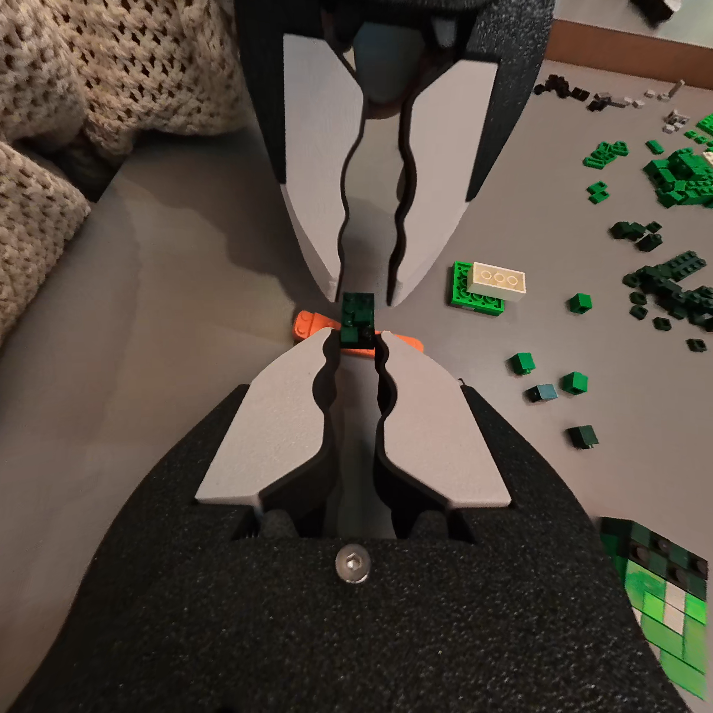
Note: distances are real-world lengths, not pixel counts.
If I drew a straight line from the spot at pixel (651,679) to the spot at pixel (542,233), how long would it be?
0.245 metres
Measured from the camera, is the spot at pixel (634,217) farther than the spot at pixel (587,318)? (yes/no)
yes
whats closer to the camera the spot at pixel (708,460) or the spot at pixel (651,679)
the spot at pixel (651,679)
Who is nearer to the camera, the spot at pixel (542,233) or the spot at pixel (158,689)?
the spot at pixel (158,689)
